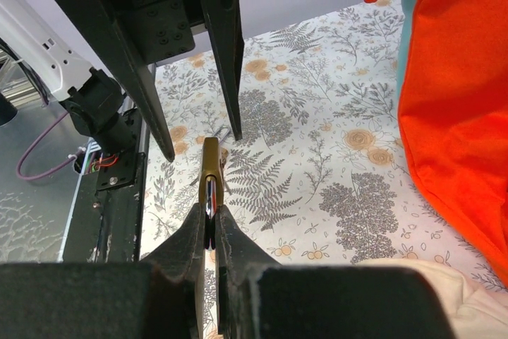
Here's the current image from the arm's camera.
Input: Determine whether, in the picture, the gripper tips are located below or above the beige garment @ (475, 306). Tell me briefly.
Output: The gripper tips appear above the beige garment @ (475, 306) in the picture.
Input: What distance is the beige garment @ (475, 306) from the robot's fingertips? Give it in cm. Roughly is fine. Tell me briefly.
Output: 22 centimetres in a straight line.
